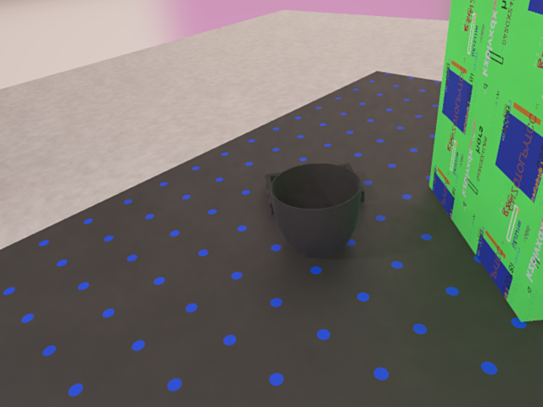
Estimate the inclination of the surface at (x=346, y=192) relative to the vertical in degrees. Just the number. 6
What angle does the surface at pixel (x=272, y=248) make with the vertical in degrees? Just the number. 90
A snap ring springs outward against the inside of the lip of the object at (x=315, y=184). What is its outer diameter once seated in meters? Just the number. 0.073
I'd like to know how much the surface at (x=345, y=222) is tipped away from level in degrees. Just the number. 85
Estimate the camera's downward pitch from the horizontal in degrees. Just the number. 33
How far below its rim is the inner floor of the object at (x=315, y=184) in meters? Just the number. 0.053
